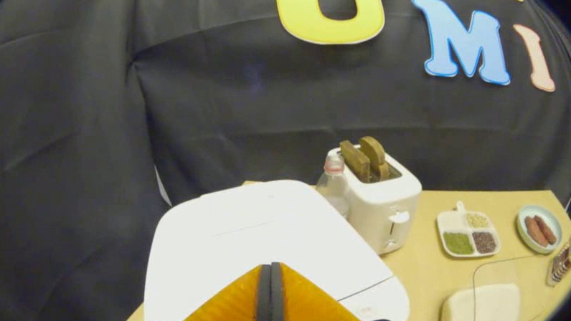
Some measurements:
**Question:** What's the z-distance of the wooden table located at (425, 264) from the camera?
**Answer:** 36.0 cm.

**Question:** What's the z-distance of the point at (447, 249) from the camera?
**Answer:** 36.6 cm.

**Question:** What's the z-distance of the small bottle located at (335, 185) from the camera?
**Answer:** 39.3 cm.

**Question:** What's the z-distance of the point at (160, 158) from the camera?
**Answer:** 81.0 cm.

**Question:** What's the z-distance of the point at (425, 110) from the camera?
**Answer:** 59.4 cm.

